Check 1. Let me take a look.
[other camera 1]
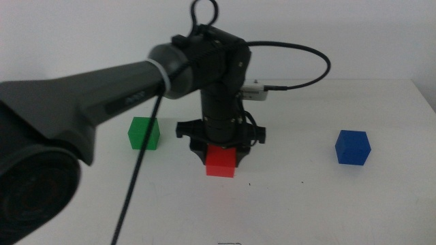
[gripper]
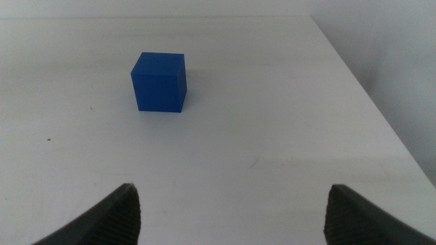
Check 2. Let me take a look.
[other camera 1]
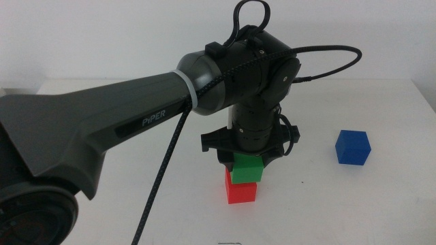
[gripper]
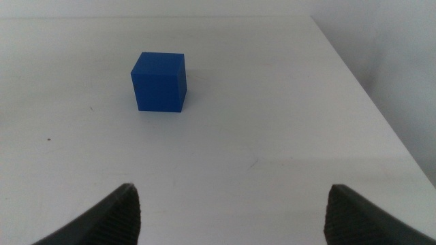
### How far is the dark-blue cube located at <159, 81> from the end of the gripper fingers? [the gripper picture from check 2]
approx. 244mm

